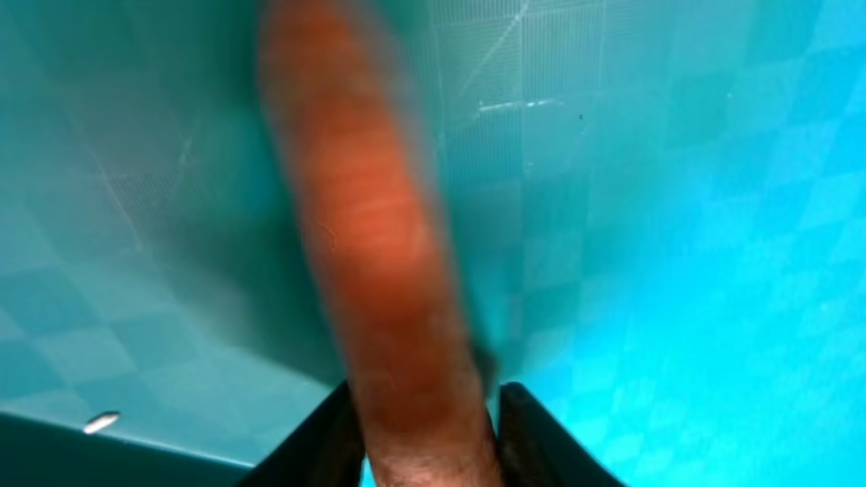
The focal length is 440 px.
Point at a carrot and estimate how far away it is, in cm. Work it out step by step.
Pixel: (380, 257)
Edges: (311, 266), (441, 227)
Size in pixels = √((441 − 311)² + (266 − 227)²) = 136 px
True size ≈ 2.2 cm
Depth = focal length × true size / size in pixels = 440 × 2.2 / 136 = 7.1 cm
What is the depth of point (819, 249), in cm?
10.1
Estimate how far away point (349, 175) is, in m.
0.063
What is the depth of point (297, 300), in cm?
8.1
